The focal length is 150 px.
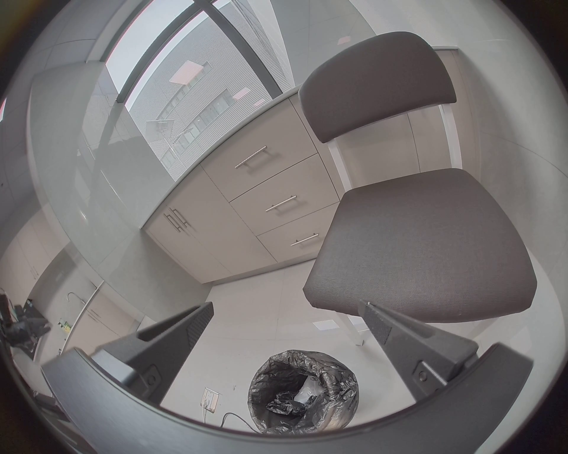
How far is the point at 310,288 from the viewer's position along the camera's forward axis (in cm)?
25.0

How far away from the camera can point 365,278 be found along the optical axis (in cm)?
20.0

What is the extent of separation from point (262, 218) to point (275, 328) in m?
0.549

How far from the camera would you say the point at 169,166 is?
3.881 feet

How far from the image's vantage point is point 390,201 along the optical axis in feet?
0.976

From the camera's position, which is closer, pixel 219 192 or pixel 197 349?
pixel 219 192

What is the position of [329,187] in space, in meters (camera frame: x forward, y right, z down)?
(0.596, 0.184, -0.162)

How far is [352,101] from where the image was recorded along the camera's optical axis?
0.291 m

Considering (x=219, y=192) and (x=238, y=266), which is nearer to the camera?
(x=219, y=192)

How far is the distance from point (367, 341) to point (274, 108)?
0.887 meters

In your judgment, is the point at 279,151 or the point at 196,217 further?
the point at 196,217

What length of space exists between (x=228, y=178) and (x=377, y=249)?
0.603 m

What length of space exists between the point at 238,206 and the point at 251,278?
0.621 m

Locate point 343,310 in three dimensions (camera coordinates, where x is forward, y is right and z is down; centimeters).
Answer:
(19.6, 8.6, 11.9)

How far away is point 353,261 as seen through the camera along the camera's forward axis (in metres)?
0.237

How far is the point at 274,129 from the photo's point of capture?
1.598ft

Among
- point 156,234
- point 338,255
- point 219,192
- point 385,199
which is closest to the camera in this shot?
point 338,255

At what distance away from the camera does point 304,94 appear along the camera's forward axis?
0.330 meters

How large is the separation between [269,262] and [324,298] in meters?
0.708

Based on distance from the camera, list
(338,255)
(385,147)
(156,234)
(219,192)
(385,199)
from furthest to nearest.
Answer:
(156,234), (219,192), (385,147), (385,199), (338,255)

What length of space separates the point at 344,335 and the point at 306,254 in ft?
1.461

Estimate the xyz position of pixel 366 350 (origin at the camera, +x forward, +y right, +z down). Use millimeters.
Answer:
(412, 295, 437)

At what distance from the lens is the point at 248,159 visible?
0.540m
